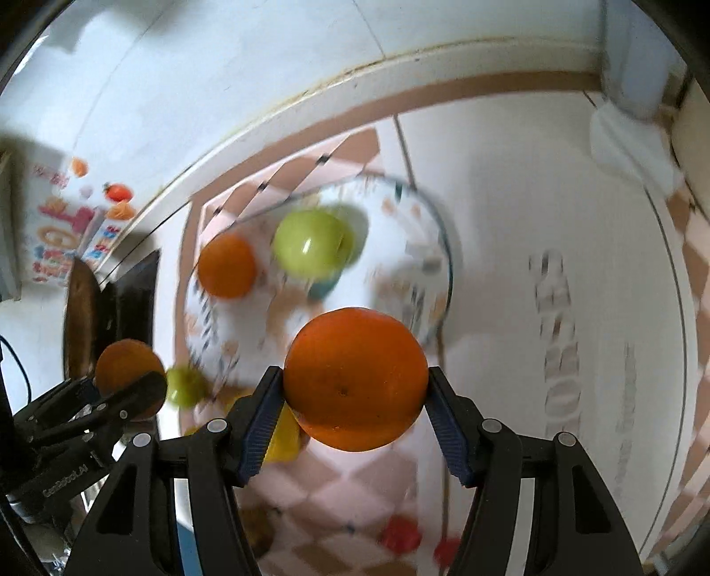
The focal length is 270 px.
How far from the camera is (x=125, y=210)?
0.345 metres

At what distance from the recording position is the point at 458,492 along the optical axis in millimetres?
152

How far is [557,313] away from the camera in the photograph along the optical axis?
0.483 ft

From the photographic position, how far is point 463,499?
14.9cm

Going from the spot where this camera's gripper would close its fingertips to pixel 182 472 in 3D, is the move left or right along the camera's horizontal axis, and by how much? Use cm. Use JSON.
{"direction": "left", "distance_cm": 4.9}

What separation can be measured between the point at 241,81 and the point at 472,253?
277mm

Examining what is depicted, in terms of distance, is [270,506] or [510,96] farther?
[270,506]

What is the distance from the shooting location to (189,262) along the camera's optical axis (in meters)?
0.322

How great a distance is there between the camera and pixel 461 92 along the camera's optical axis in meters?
0.199

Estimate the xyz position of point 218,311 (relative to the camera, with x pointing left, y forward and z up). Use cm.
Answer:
(14.2, 26.6, -1.1)

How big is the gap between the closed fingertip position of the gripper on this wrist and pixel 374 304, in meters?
0.076

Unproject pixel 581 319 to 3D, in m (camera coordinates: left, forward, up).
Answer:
(-0.156, 0.138, -0.013)

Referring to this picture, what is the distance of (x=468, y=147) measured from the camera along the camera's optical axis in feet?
0.625

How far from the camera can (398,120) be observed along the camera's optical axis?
0.732ft

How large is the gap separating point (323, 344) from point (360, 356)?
0.014 meters

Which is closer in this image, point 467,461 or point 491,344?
point 467,461

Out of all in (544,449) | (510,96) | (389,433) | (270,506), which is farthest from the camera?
(270,506)

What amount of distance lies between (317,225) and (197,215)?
0.891 feet

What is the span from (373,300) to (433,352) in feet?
0.186

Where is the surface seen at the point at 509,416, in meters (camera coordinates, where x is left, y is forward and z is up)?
(-0.104, 0.150, -0.077)

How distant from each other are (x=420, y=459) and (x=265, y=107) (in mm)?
370

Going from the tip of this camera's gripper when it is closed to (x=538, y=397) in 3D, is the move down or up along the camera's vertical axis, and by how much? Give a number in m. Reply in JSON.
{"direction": "down", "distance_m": 0.027}

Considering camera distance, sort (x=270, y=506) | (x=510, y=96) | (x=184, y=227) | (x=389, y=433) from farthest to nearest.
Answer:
1. (x=184, y=227)
2. (x=270, y=506)
3. (x=510, y=96)
4. (x=389, y=433)

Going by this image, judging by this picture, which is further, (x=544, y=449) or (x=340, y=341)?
(x=340, y=341)

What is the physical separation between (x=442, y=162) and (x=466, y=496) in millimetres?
262

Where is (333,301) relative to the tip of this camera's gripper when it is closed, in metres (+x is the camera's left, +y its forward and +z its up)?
(0.016, 0.081, 0.036)

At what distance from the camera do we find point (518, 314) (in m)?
0.159
